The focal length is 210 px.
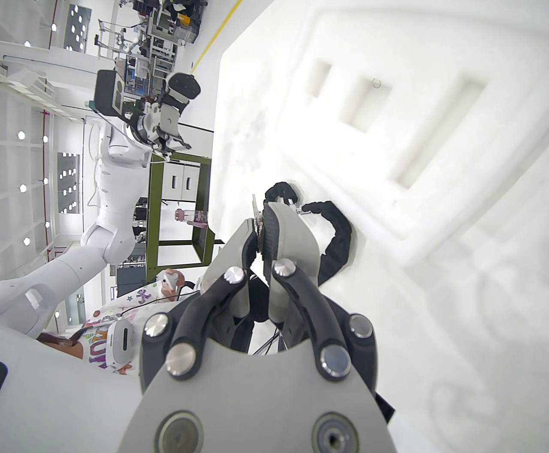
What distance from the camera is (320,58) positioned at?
25.9 cm

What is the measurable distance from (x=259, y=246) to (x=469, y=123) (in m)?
0.176

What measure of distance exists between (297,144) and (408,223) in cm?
18.4

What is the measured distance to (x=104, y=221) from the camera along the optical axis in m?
0.517

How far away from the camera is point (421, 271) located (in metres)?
0.197

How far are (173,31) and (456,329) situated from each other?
558.7 centimetres

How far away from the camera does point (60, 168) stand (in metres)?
5.333

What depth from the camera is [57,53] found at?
396.5 centimetres

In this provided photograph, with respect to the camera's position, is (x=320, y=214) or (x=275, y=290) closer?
(x=275, y=290)

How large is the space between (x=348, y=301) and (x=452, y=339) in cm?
11.6

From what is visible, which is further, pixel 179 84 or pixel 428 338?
pixel 179 84

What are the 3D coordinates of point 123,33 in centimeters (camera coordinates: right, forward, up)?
(-351.3, 462.1, 453.2)

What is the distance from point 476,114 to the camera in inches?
5.17

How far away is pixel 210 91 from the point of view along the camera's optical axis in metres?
2.924

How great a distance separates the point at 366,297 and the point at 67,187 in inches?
307.30

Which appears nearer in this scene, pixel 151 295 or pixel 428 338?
pixel 428 338

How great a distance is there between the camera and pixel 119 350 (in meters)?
0.626

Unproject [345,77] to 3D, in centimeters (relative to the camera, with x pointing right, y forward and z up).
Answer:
(9.1, 22.6, 16.2)

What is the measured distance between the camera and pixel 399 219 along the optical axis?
182mm

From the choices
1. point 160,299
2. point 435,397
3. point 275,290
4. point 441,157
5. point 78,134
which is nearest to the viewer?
point 275,290

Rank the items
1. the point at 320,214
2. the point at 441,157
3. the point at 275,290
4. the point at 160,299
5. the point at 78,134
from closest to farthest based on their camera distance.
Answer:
1. the point at 275,290
2. the point at 441,157
3. the point at 320,214
4. the point at 160,299
5. the point at 78,134

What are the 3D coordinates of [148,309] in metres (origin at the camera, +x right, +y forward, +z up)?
(-0.460, 0.782, -0.355)
